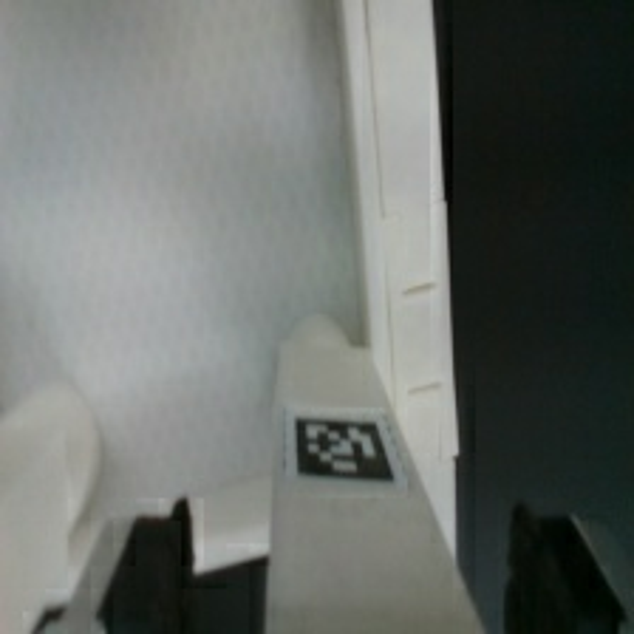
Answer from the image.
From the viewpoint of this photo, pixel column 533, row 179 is 18.3 cm away.
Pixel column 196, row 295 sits 17.4 cm from the camera.
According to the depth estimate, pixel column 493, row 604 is 20.1 cm from the camera.
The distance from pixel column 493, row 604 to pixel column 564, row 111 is 12.3 cm.
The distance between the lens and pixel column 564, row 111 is 18.1 cm.
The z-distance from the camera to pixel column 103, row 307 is 17.1 cm.
